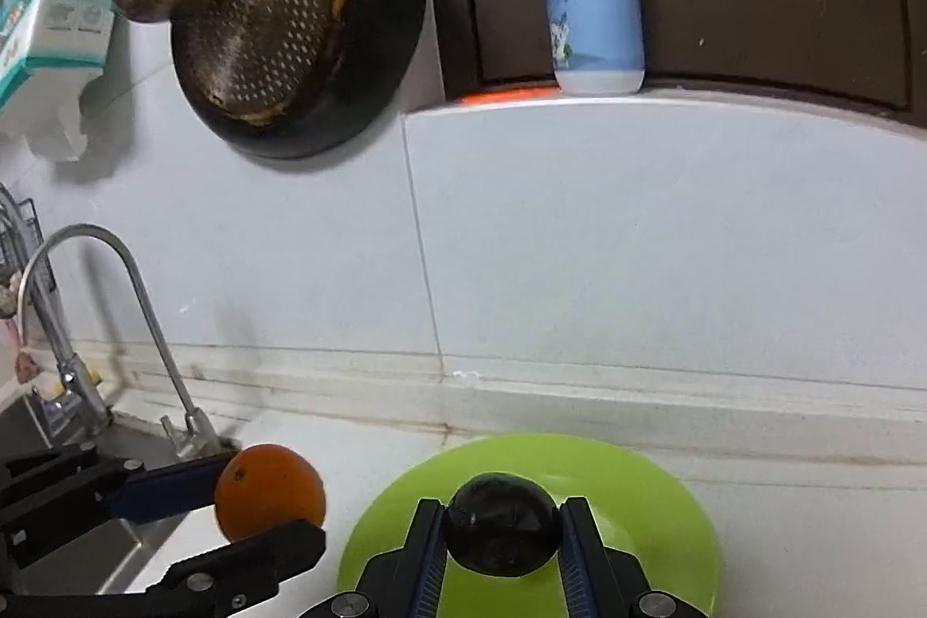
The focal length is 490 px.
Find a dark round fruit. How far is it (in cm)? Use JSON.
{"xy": [501, 528], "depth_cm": 10.5}
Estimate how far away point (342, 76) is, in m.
0.245
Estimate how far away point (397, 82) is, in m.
0.264
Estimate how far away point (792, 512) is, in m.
0.284
